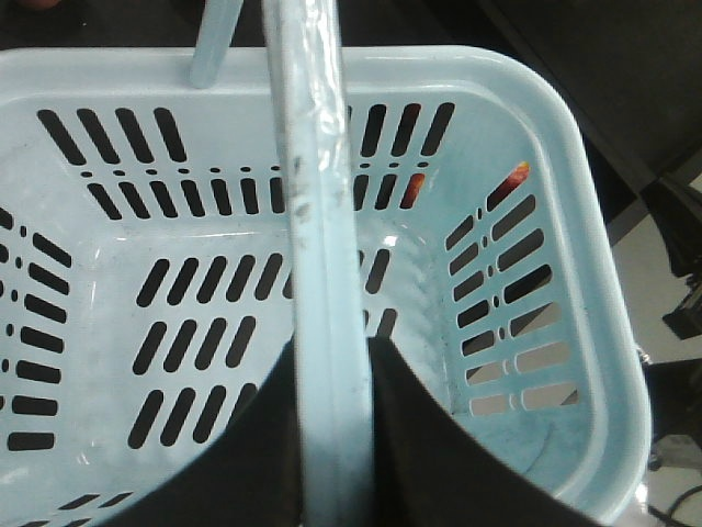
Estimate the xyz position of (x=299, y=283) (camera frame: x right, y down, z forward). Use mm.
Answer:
(-6, 7, 96)

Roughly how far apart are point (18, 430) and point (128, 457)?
0.063m

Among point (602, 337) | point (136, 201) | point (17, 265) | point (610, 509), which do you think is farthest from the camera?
point (136, 201)

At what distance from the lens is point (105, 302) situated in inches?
13.37

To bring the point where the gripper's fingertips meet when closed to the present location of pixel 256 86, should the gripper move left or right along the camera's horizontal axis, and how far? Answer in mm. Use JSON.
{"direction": "left", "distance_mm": 36}

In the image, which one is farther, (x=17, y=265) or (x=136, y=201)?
(x=136, y=201)

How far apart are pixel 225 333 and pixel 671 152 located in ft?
2.228

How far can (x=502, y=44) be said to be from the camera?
731 mm

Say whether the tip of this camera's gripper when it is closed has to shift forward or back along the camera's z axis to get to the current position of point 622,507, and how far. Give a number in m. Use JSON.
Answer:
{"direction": "forward", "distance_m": 0.063}

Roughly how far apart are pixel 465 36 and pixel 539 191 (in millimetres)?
585

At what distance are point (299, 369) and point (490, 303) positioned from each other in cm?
22.3

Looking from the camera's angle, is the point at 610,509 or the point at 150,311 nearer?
the point at 610,509

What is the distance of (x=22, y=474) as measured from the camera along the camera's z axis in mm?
262

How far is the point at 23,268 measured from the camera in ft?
0.951

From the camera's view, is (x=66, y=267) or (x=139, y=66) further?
(x=66, y=267)

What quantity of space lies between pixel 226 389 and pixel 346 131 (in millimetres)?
259

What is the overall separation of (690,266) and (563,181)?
225 mm

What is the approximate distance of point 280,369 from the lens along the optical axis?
3.95 inches

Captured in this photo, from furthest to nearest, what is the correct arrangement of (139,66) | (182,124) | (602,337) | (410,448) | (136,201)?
1. (136,201)
2. (182,124)
3. (139,66)
4. (602,337)
5. (410,448)

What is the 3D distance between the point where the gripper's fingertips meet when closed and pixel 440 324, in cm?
23.1

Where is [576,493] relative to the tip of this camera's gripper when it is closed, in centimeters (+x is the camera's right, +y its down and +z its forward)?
(8.5, 5.9, 7.4)

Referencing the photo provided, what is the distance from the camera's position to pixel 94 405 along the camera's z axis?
318 millimetres

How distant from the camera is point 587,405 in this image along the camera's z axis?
0.695 ft

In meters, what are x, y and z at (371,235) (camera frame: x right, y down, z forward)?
(0.023, -0.004, 0.355)

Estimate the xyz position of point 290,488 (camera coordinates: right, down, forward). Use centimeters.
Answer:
(-0.6, 3.0, 6.8)

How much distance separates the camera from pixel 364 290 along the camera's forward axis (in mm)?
352

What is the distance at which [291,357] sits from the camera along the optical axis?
0.340ft
